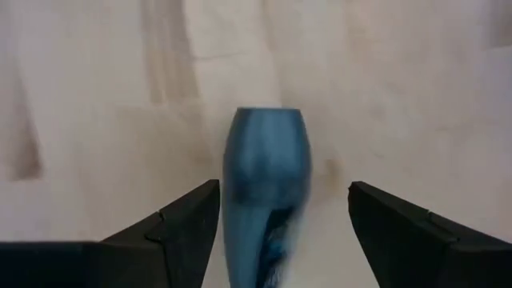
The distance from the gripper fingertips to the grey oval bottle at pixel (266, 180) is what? About 0.3 inches.
